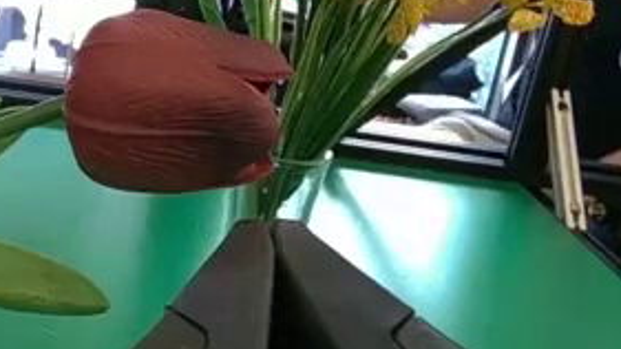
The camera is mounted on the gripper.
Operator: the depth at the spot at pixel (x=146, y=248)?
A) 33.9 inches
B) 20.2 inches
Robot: B
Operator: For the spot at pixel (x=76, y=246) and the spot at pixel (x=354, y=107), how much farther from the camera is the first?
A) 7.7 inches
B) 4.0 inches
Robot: A
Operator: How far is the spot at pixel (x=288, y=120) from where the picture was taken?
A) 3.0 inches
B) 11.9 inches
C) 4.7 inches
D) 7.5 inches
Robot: B
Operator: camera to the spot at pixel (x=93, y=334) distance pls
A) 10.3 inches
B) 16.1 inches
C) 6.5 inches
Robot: B
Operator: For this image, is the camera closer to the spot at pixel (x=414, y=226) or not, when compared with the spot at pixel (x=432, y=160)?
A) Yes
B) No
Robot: A
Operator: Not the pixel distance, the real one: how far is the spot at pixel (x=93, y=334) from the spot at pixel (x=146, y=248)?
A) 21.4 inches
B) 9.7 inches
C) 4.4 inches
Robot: C
